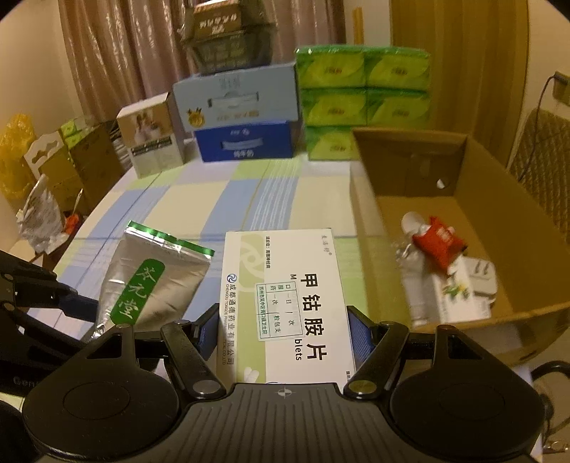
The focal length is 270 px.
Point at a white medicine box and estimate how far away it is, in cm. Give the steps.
Position in the image: (285, 295)
Opposite edges: (219, 306), (346, 309)
Size in the image = sqrt((346 - 219)^2 + (309 - 306)^2) = 127 px
Real size ≈ 6.5 cm
Depth = focal length * real size / size in the image = 270 * 6.5 / 127 = 13.8 cm
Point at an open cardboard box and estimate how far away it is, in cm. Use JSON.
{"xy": [499, 213], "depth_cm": 28.6}
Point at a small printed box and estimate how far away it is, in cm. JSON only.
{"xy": [149, 135], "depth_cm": 54.7}
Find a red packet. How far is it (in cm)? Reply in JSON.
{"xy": [440, 242], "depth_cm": 20.4}
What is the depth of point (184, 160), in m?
0.647
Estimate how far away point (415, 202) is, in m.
0.426
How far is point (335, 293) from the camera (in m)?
0.137
